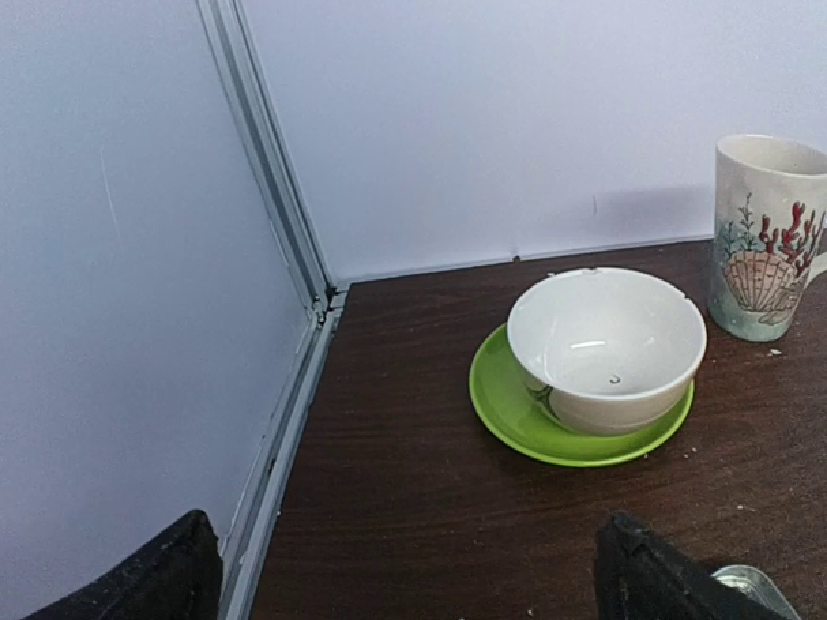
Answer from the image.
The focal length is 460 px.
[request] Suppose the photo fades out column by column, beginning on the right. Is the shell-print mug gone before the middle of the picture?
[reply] Yes.
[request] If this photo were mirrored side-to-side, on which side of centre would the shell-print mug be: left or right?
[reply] Left.
